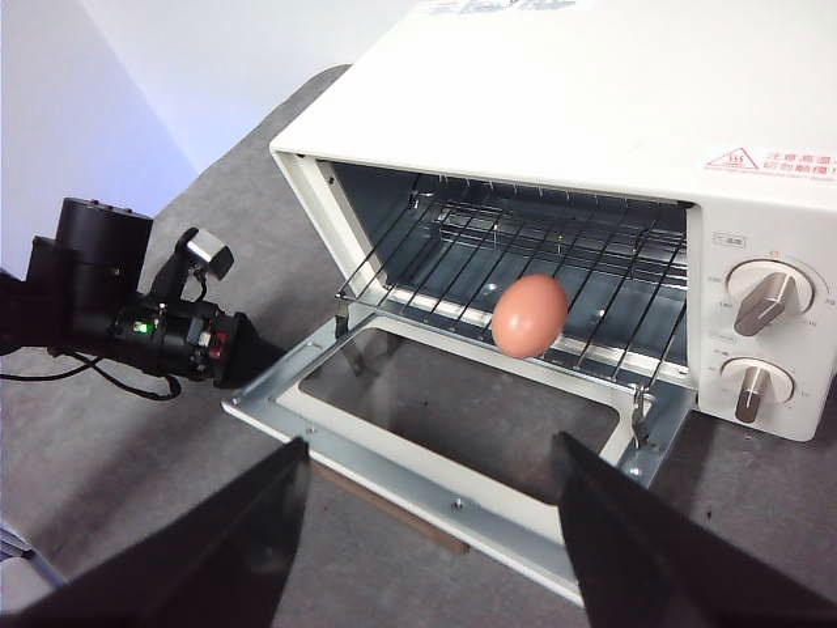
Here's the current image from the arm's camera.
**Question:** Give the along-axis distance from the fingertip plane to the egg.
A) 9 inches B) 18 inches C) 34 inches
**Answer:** A

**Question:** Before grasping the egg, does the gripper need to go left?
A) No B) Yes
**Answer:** A

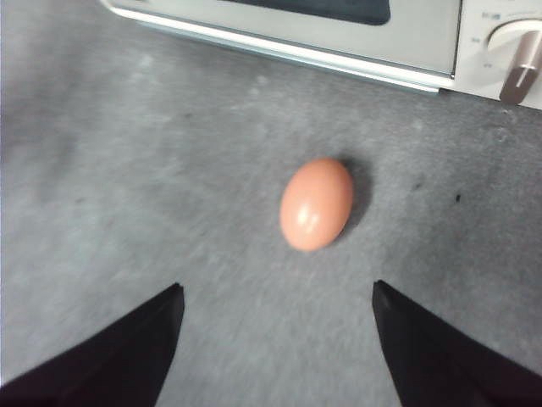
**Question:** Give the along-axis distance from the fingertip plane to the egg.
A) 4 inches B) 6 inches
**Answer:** A

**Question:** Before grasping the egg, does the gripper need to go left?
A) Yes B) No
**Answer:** B

